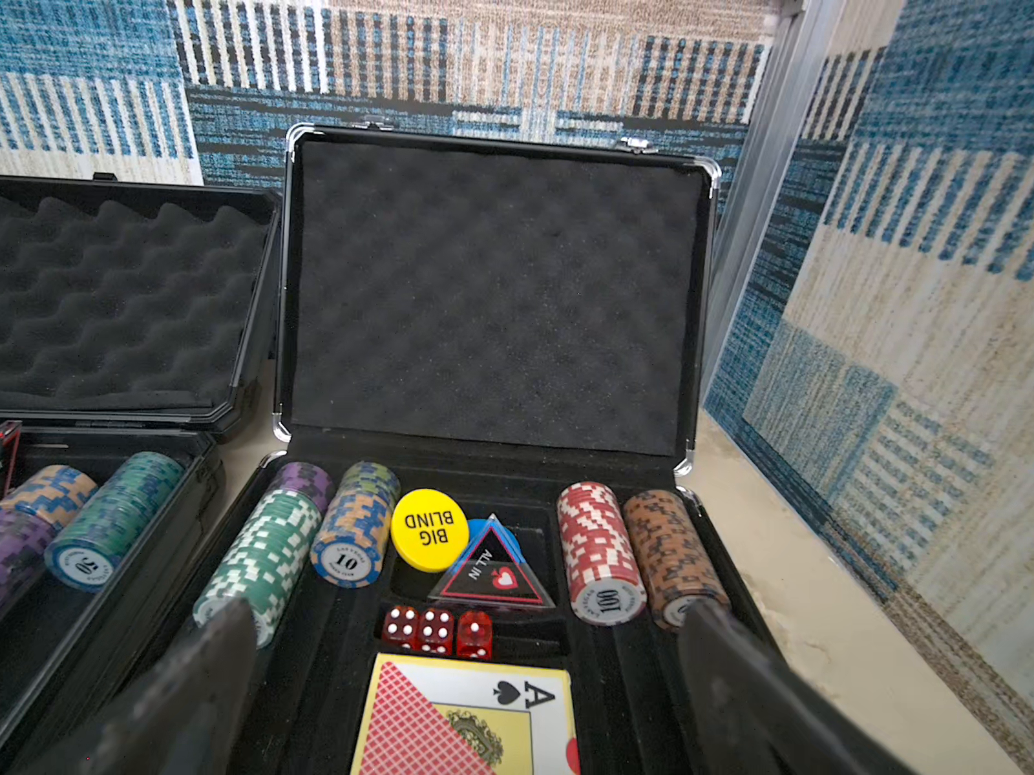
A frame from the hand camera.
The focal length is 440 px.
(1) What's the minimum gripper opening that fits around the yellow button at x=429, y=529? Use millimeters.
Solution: 48 mm
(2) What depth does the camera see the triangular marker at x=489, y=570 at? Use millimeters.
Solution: 254 mm
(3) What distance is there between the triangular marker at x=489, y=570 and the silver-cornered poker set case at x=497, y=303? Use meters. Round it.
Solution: 0.17 m
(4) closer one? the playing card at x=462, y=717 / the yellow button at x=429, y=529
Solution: the playing card
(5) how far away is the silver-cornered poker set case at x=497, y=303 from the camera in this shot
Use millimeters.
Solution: 319 mm
